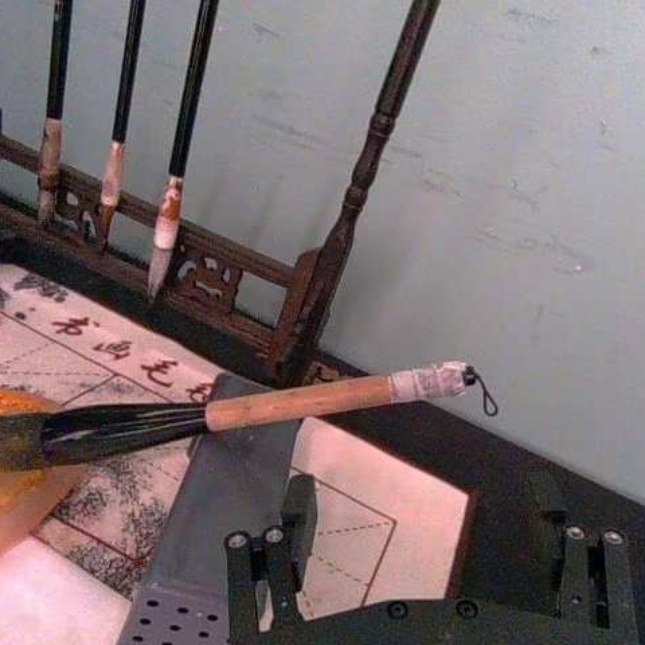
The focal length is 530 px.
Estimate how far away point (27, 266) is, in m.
0.404
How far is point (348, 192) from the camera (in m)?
0.290
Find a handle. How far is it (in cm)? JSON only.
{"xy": [432, 382], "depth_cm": 22.0}
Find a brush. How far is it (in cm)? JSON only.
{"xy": [38, 440], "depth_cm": 23.0}
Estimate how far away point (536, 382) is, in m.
0.424
